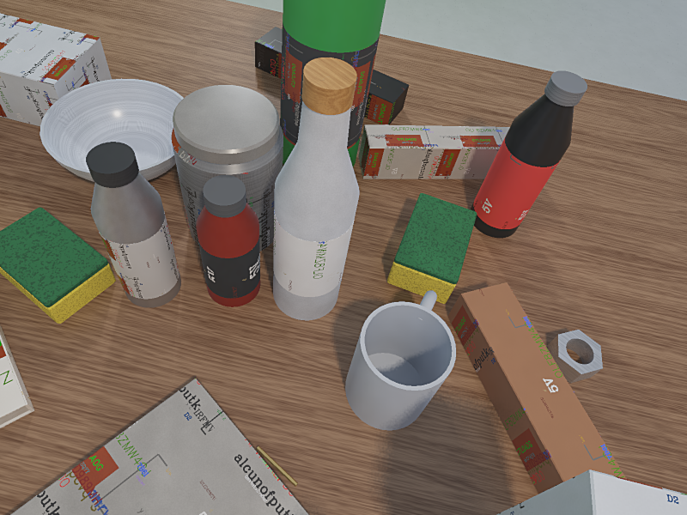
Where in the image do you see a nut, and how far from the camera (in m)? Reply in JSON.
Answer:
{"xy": [581, 349], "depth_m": 0.457}

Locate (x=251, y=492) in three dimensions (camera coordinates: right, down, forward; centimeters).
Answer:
(-6.3, 16.1, 34.6)

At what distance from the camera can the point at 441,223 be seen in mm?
484

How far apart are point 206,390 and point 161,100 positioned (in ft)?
1.067

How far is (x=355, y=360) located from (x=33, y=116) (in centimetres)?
44.2

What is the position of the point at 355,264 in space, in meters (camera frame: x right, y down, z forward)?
(0.012, 0.007, 0.493)

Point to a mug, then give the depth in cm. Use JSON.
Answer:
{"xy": [402, 359], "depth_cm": 43.5}

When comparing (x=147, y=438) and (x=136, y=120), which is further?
(x=136, y=120)

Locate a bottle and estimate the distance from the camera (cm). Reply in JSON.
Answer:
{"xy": [316, 196], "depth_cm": 32.9}

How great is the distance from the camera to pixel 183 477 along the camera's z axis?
0.346m

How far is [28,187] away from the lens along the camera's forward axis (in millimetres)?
501

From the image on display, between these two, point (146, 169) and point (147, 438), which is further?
point (146, 169)

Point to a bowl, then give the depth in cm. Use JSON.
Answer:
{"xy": [112, 120], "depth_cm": 55.1}

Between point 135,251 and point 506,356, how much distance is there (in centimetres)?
29.9

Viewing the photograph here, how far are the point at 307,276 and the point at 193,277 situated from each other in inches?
5.08

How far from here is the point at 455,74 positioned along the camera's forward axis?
2.316 feet

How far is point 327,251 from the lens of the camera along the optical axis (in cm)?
37.2

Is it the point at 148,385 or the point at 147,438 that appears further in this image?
the point at 148,385

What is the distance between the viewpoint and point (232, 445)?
1.189 ft

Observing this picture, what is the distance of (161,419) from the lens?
14.46 inches

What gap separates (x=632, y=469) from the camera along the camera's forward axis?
40.7 centimetres
